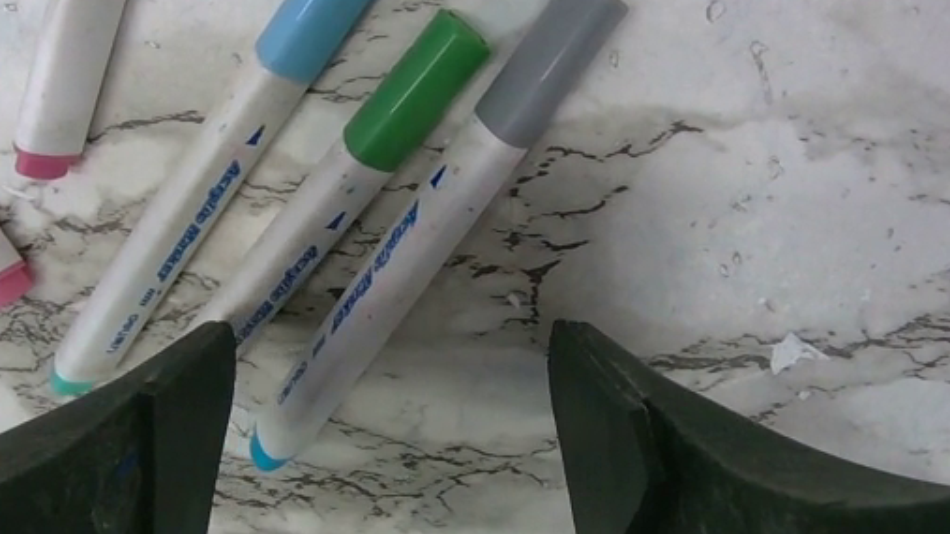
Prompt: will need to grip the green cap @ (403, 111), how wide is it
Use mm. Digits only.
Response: 12

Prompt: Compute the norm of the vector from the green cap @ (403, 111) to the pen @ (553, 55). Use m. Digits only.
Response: 0.028

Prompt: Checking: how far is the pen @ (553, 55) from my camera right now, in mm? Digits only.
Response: 128

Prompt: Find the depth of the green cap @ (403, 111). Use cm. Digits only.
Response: 13.5

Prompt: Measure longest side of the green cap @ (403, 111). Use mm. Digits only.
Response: 32

